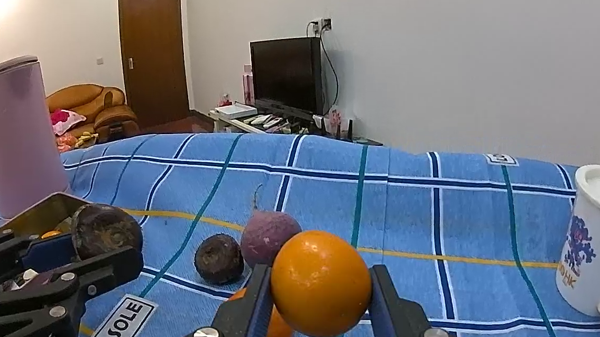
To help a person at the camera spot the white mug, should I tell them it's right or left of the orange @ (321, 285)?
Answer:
Right
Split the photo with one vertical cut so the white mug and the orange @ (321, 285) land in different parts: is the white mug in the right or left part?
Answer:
Right
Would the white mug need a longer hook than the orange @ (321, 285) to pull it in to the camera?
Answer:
Yes
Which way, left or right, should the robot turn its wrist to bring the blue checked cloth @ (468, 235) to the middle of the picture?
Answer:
Right
